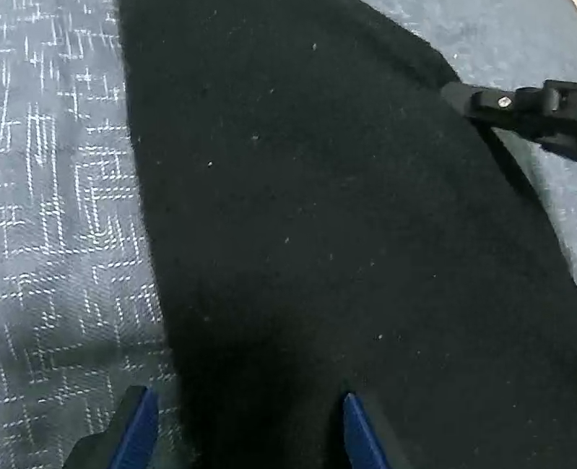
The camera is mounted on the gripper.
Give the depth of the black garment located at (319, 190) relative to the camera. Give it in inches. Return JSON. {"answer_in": 5.5}
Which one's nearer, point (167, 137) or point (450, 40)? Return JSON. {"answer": "point (167, 137)"}
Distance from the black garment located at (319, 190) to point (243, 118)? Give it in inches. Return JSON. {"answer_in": 1.3}
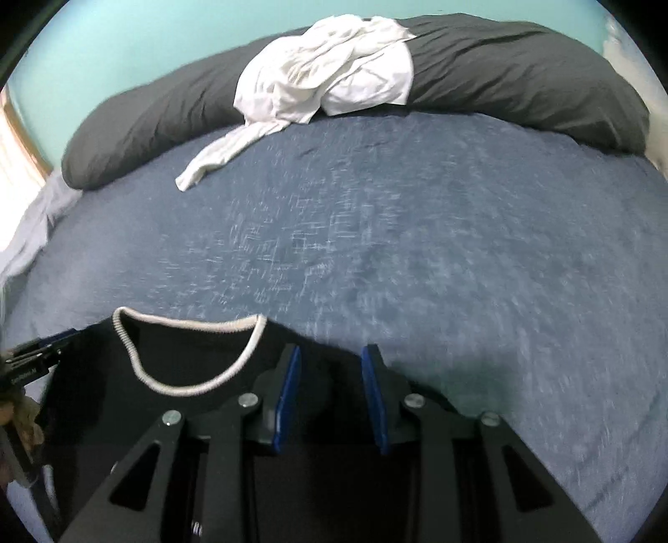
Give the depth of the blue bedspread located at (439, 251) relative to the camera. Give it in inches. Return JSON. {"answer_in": 8.0}
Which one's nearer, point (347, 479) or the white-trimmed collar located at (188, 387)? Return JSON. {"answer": "point (347, 479)"}
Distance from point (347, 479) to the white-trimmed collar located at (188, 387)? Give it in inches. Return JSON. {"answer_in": 5.3}
